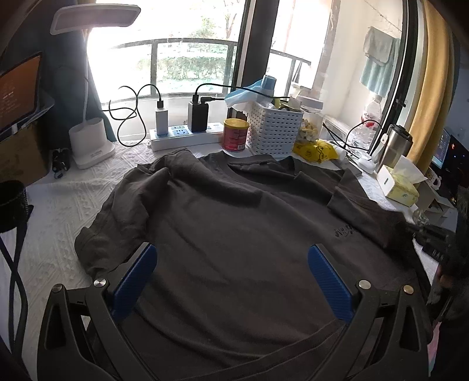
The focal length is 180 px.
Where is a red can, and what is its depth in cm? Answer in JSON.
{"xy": [235, 131], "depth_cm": 36.5}
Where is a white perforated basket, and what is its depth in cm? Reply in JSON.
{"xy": [272, 132], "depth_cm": 34.9}
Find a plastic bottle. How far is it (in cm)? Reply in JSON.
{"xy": [362, 137], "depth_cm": 45.6}
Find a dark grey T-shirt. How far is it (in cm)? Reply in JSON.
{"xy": [232, 303], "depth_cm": 16.1}
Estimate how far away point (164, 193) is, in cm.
25.6
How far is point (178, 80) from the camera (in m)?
1.544
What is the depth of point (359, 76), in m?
1.438
